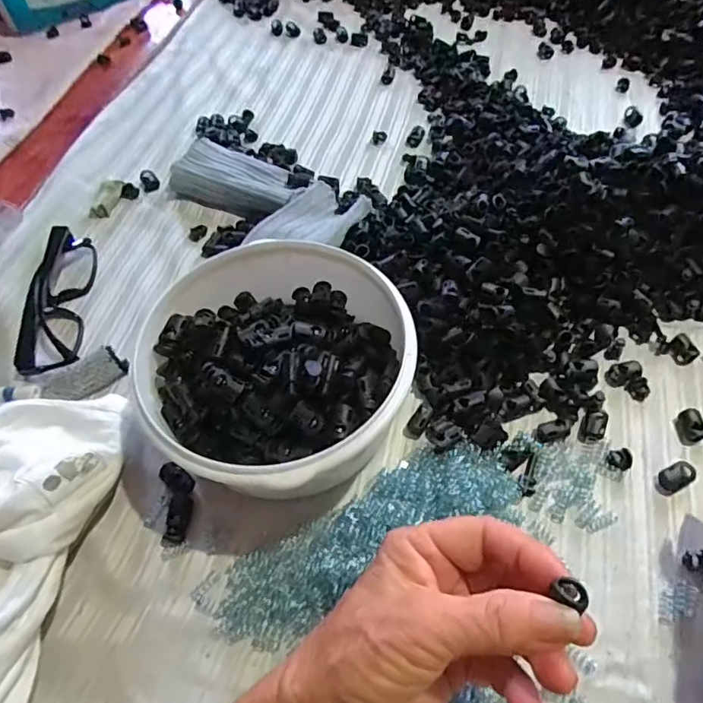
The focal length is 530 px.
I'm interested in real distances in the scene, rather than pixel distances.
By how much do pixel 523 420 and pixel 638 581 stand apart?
0.370ft

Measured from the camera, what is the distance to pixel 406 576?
0.224m

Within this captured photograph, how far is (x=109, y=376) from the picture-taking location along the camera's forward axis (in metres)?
0.388

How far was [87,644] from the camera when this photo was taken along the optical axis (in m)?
0.299

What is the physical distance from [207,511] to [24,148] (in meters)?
0.473

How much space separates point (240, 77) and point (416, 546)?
0.579 meters

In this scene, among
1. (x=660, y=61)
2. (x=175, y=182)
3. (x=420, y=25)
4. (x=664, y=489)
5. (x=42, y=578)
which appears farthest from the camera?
(x=420, y=25)

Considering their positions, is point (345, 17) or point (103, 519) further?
point (345, 17)

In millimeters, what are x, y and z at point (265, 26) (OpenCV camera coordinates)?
(-107, -410, 674)

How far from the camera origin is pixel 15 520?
29.0 centimetres

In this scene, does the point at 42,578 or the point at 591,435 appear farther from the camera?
the point at 591,435

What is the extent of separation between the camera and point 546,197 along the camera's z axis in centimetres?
39.4

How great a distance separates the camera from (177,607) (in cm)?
30.6

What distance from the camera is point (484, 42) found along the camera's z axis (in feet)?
2.013

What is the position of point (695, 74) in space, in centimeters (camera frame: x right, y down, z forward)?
(35.2, -28.2, 52.5)

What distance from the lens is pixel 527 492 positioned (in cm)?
32.4

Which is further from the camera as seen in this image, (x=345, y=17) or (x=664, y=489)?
(x=345, y=17)

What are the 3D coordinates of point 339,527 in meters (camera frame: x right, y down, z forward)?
(-0.007, 0.104, 0.313)

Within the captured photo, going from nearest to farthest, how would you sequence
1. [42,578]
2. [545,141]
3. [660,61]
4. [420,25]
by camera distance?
[42,578]
[545,141]
[660,61]
[420,25]

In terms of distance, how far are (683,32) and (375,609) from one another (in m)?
0.657

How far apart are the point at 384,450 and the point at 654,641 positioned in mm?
183

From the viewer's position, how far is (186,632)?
29.9 cm

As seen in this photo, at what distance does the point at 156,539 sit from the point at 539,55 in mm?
616
